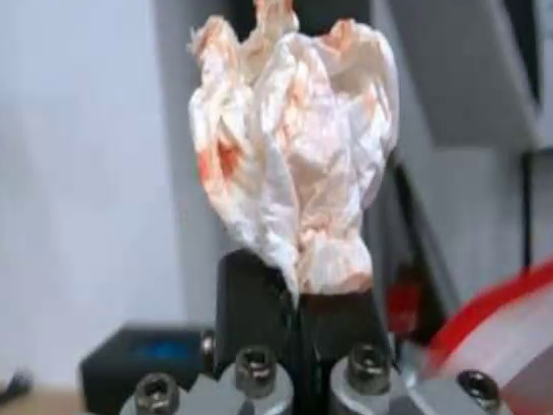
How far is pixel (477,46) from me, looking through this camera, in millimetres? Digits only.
1460
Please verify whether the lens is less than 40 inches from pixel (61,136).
yep
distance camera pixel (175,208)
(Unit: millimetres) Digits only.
727
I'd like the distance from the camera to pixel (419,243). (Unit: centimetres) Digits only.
265.3
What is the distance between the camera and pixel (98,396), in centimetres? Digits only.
64.1
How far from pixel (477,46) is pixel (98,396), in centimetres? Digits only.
127.0
